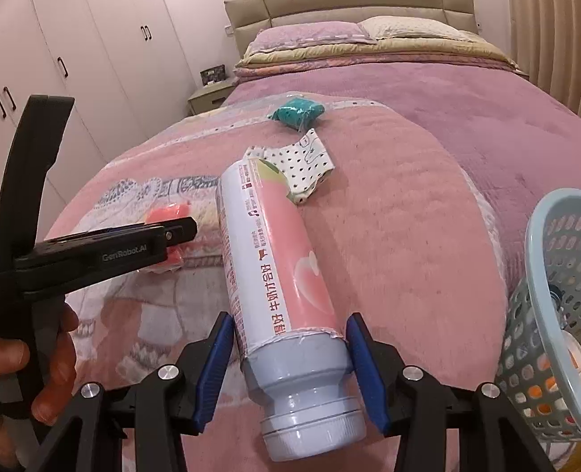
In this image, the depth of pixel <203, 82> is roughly 2.0m.
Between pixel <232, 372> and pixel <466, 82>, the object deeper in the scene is pixel <466, 82>.
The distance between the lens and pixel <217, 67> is 1.9m.
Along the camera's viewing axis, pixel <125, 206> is 0.3m out.
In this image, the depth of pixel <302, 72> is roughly 1.2m.
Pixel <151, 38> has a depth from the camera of 1.4m.
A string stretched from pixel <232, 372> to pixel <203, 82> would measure 2.5m.
